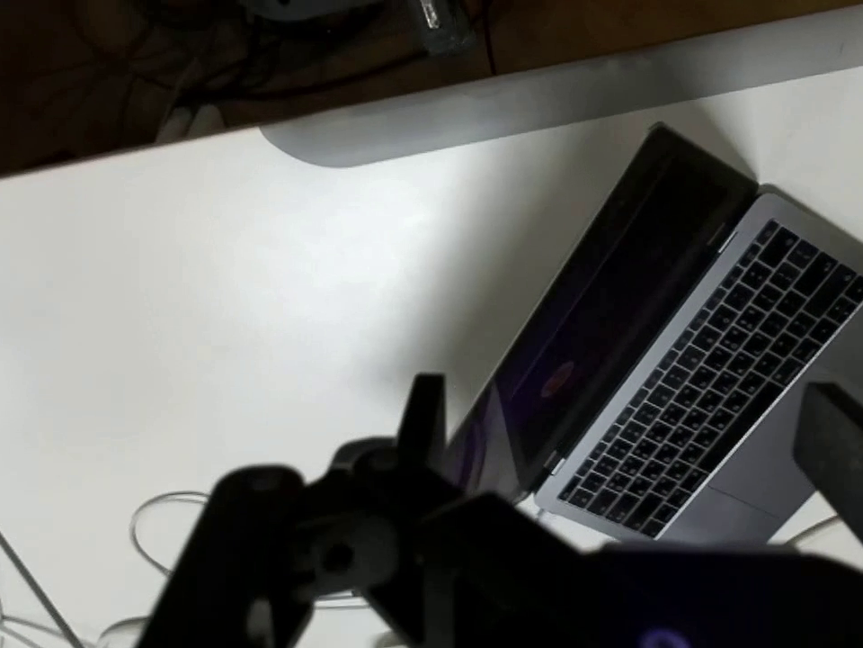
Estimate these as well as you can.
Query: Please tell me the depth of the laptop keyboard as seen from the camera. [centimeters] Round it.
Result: 49 centimeters
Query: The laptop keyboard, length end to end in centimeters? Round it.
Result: 28 centimeters
